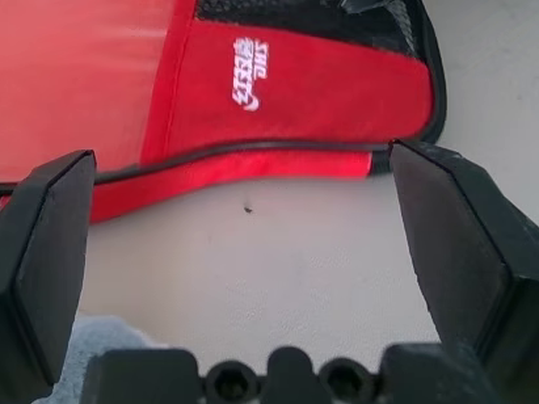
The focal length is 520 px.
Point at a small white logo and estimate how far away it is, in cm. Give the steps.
Position in the image: (249, 53)
Edges: (234, 74), (267, 75)
Size in the image = sqrt((267 - 234)^2 + (75 - 74)^2) = 33 px
Real size ≈ 1.6 cm
Depth = focal length * real size / size in the image = 520 * 1.6 / 33 = 25.2 cm
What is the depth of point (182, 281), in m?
0.211
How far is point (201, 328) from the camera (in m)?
0.200
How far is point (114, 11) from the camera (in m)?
0.293
